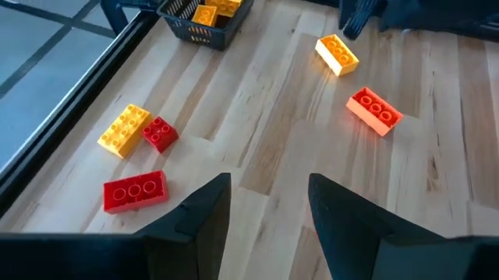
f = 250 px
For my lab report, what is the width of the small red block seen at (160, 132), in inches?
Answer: 1.2 inches.
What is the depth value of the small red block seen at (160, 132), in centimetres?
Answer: 31.5 centimetres.
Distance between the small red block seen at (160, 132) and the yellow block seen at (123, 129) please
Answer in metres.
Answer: 0.045 metres.
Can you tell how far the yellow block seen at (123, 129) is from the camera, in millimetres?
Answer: 312 millimetres.
